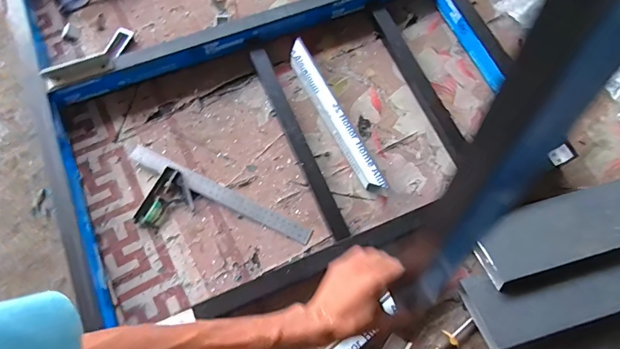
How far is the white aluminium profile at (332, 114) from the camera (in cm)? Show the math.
Edges: (292, 47), (377, 189)
True size ≈ 26.6 cm
Apparent size = √((377 - 292)² + (189 - 47)²) = 165 px
Focal length ≈ 410 px
Depth = focal length × true size / apparent size = 410 × 26.6 / 165 = 66.1 cm
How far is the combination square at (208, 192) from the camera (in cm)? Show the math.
Edges: (126, 148), (309, 240)
True size ≈ 30.4 cm
Apparent size = √((309 - 126)² + (240 - 148)²) = 205 px
Depth = focal length × true size / apparent size = 410 × 30.4 / 205 = 60.8 cm
